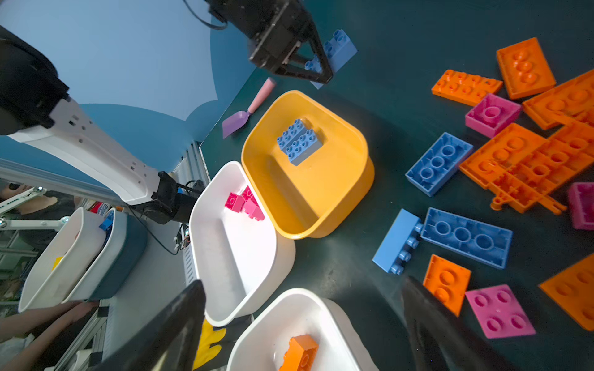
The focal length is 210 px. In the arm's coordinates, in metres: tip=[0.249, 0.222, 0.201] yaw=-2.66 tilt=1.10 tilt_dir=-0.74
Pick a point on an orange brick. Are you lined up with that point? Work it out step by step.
Orange brick: at (465, 88)
Going straight down, the gripper lands at: (393, 295)
Gap right in the picture ≈ 0.135 m
Gap up in the picture ≈ 0.205 m
Picture right, in the arm's axes = (cos(yaw), sin(yaw)) = (cos(-2.66), sin(-2.66)) = (-0.886, -0.463)
Picture up, in the arm's axes = (-sin(yaw), cos(yaw)) = (0.463, -0.886)
Move = gap right × picture right + gap up × picture up = 0.135 × (-0.886, -0.463) + 0.205 × (0.463, -0.886) = (-0.025, -0.244) m
Target = tip + move = (0.249, 0.222) + (-0.025, -0.244) = (0.224, -0.022) m
Length of the move = √((-0.025)² + (-0.244)²) = 0.245 m
Lined up (within 0.02 m)? 0.245 ≥ 0.02, so no
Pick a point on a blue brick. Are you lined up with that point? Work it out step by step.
Blue brick: at (434, 169)
Going straight down, the gripper lands at: (393, 295)
Gap right in the picture ≈ 0.075 m
Gap up in the picture ≈ 0.115 m
Picture right, in the arm's axes = (cos(yaw), sin(yaw)) = (cos(-2.66), sin(-2.66)) = (-0.886, -0.463)
Picture up, in the arm's axes = (-sin(yaw), cos(yaw)) = (0.463, -0.886)
Move = gap right × picture right + gap up × picture up = 0.075 × (-0.886, -0.463) + 0.115 × (0.463, -0.886) = (-0.013, -0.137) m
Target = tip + move = (0.249, 0.222) + (-0.013, -0.137) = (0.236, 0.085) m
Length of the move = √((-0.013)² + (-0.137)²) = 0.138 m
Lined up (within 0.02 m)? 0.138 ≥ 0.02, so no
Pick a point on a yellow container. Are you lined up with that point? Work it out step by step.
Yellow container: at (310, 195)
Going straight down, the gripper lands at: (393, 295)
Gap right in the picture ≈ -0.101 m
Gap up in the picture ≈ 0.140 m
Picture right, in the arm's axes = (cos(yaw), sin(yaw)) = (cos(-2.66), sin(-2.66)) = (-0.886, -0.463)
Picture up, in the arm's axes = (-sin(yaw), cos(yaw)) = (0.463, -0.886)
Move = gap right × picture right + gap up × picture up = -0.101 × (-0.886, -0.463) + 0.140 × (0.463, -0.886) = (0.154, -0.077) m
Target = tip + move = (0.249, 0.222) + (0.154, -0.077) = (0.403, 0.145) m
Length of the move = √(0.154² + (-0.077)²) = 0.172 m
Lined up (within 0.02 m)? 0.172 ≥ 0.02, so no
